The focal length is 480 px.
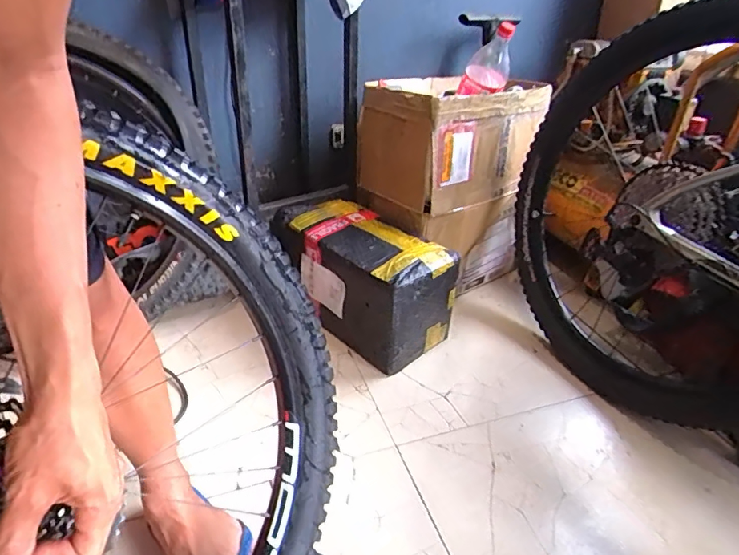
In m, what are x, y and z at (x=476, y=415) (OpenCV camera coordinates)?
(0.204, 0.262, 0.922)

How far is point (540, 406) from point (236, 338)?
2.123 feet

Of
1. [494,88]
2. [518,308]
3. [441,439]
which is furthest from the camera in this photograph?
[518,308]

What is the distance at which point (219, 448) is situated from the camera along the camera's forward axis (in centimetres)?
84.5

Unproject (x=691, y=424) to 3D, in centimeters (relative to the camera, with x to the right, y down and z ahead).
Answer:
(56.2, 25.7, 84.5)

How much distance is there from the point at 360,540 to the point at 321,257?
53.6 cm

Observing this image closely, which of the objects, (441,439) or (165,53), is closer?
(441,439)

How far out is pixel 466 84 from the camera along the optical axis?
3.328 ft

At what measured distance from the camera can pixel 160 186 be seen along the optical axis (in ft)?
1.473

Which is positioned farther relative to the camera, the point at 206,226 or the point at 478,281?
the point at 478,281

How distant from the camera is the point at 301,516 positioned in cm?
57.3

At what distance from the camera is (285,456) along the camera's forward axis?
22.55 inches

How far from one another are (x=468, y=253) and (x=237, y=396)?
0.619 metres

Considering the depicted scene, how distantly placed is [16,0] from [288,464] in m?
0.493

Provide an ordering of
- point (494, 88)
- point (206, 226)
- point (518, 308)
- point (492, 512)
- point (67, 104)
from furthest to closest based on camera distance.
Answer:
point (518, 308) > point (494, 88) > point (492, 512) > point (206, 226) > point (67, 104)

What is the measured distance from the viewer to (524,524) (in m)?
0.738

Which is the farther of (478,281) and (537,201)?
(478,281)

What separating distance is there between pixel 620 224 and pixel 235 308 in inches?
31.93

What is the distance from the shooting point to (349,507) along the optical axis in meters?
0.752

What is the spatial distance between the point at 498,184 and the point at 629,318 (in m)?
0.411

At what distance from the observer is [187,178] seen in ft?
1.520

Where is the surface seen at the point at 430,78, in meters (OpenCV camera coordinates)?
(0.163, -0.531, 1.289)

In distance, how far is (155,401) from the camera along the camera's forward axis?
594mm
